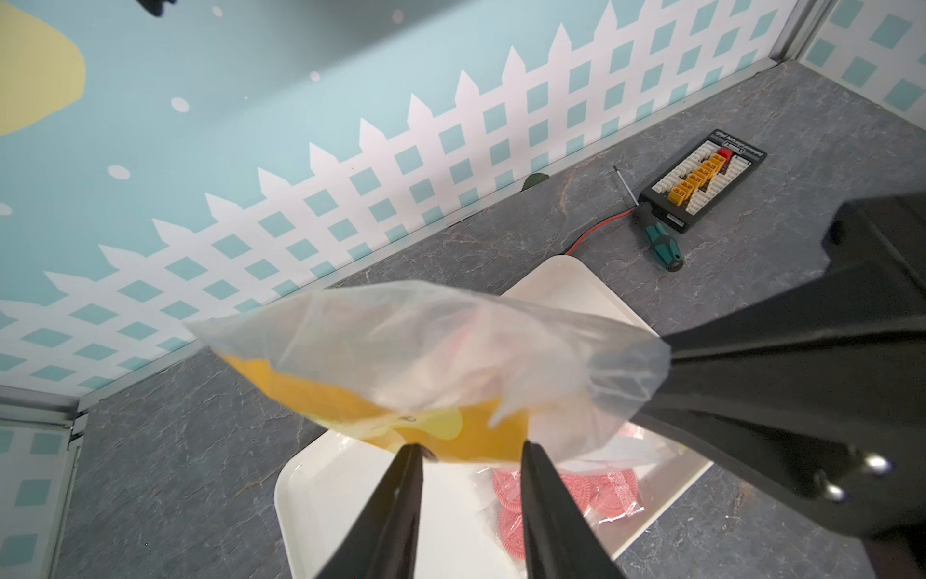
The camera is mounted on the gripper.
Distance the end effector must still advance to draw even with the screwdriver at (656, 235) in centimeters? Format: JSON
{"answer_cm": 28.6}
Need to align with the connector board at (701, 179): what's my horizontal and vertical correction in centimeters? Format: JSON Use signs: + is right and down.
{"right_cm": 28.0, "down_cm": -1.4}
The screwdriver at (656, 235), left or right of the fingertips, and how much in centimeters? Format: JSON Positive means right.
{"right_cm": 21.4}
